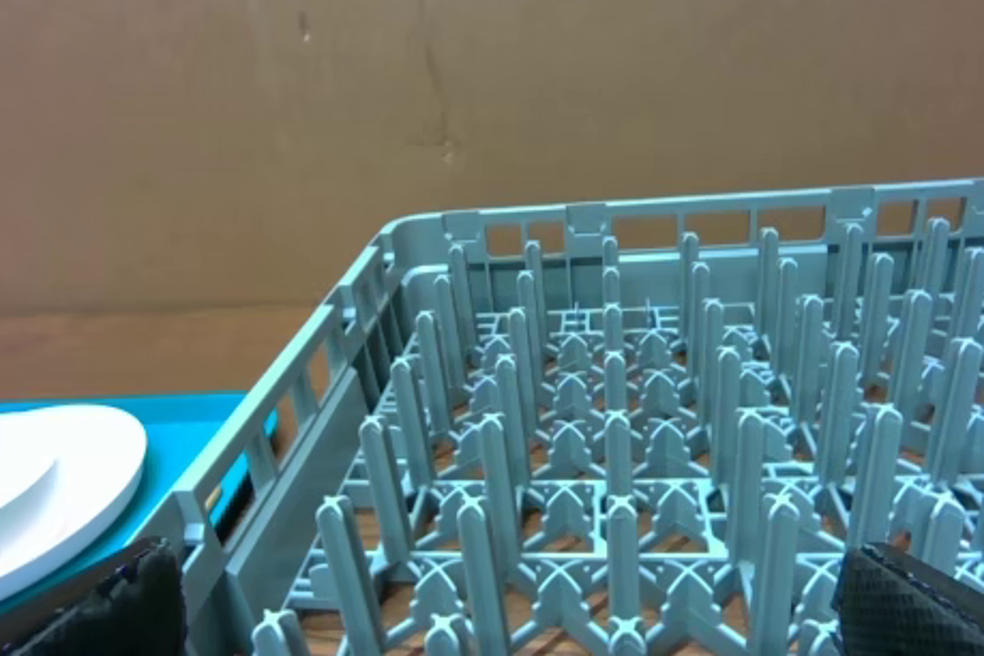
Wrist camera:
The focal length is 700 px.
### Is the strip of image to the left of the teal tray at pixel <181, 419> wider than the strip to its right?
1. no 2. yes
1.

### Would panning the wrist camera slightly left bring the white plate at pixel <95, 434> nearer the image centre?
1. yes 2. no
1.

